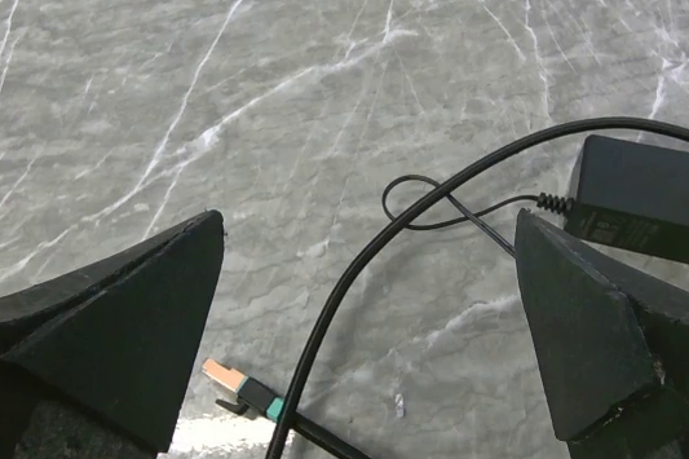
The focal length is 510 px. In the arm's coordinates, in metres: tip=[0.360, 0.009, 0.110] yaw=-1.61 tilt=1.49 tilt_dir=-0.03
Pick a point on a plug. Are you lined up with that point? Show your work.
Plug: at (653, 201)
Spot straight below the gripper: (396, 331)
Gap right in the picture: about 0.118 m
Gap up in the picture: about 0.046 m
Picture right, in the arm's axes = (cos(yaw), sin(yaw)) = (cos(-1.61), sin(-1.61)) = (-0.039, -0.999)
Picture up, in the arm's axes = (-sin(yaw), cos(yaw)) = (0.999, -0.039)
Move = gap right * picture right + gap up * picture up = 0.118 * (-0.039, -0.999) + 0.046 * (0.999, -0.039) = (0.041, -0.120) m
Target = tip + move = (0.360, 0.009) + (0.041, -0.120) = (0.401, -0.111) m
Distance to move = sqrt(0.041^2 + (-0.120)^2) = 0.127 m
Lined up (within 0.02 m)? 0.127 >= 0.02, so no
